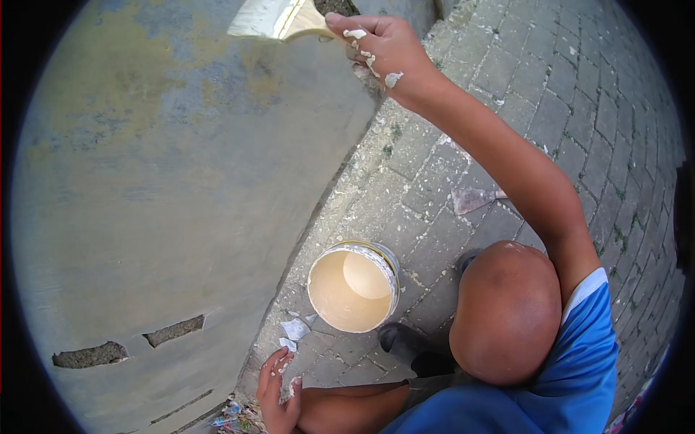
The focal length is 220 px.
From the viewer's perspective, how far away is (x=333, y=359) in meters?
0.687

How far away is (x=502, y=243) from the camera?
7.21 inches

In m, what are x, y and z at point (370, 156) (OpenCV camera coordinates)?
(0.052, -0.171, 0.609)

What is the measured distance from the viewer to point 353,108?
0.490 metres

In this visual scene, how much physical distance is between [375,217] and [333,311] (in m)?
0.280

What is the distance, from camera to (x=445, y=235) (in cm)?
54.0

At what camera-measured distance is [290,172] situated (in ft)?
1.478

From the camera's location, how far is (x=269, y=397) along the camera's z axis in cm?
22.7

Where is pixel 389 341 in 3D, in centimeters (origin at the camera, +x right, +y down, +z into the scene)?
(11.5, 37.4, 59.0)

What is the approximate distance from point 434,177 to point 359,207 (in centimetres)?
22.6

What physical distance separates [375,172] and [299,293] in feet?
1.529

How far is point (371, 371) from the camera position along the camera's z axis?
2.055 ft

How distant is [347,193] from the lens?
0.641 m

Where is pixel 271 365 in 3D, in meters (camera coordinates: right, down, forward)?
(-0.120, 0.223, 0.265)

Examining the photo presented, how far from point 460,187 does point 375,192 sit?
9.22 inches

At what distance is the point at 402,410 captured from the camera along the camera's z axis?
291 millimetres
